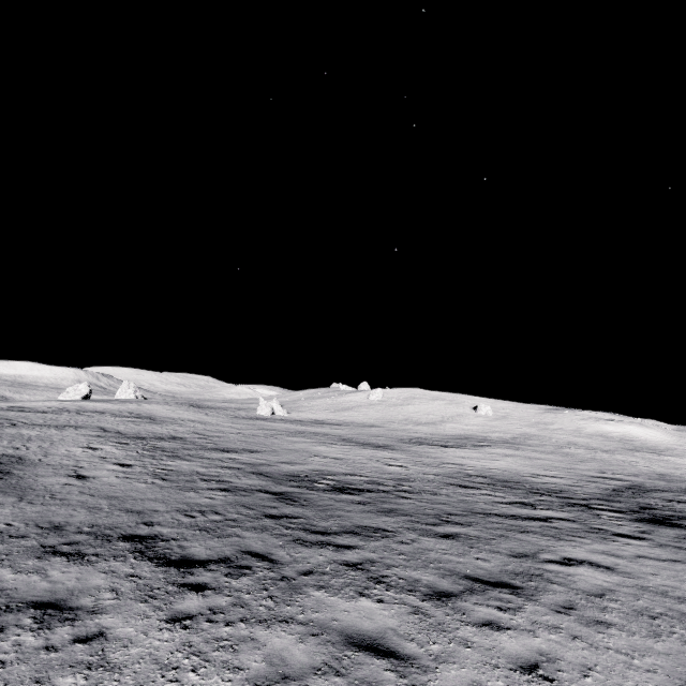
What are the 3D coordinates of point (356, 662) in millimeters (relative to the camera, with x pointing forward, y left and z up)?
(5277, -206, -4923)

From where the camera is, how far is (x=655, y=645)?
20.9 feet

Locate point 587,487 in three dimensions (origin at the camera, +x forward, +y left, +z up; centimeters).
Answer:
(2288, -1633, -961)

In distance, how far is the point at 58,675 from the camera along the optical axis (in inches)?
180

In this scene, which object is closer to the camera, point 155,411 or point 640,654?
point 640,654

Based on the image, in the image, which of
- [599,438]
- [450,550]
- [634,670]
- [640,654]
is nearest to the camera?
[634,670]

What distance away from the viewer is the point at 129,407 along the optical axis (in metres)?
50.8

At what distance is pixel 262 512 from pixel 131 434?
72.9 feet

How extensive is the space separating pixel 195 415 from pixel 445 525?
4573 centimetres

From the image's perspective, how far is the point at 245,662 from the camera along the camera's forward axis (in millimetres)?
5086

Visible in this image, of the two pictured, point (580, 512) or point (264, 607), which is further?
point (580, 512)

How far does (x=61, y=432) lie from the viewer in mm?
25594

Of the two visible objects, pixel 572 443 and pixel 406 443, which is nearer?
pixel 406 443

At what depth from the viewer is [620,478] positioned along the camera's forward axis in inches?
1096

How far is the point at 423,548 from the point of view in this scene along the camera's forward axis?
10031 millimetres

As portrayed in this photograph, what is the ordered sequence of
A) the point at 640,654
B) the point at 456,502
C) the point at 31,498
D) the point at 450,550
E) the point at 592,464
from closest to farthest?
the point at 640,654, the point at 450,550, the point at 31,498, the point at 456,502, the point at 592,464

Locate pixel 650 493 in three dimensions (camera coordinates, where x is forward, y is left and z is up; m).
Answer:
(22.50, -20.14, -9.88)

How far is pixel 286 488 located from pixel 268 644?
409 inches

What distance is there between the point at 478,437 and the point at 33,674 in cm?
5237

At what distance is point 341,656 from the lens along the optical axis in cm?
539

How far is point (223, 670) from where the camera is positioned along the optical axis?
4910mm

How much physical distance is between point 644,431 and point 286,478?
7172 cm

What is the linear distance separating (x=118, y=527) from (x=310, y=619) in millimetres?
6573
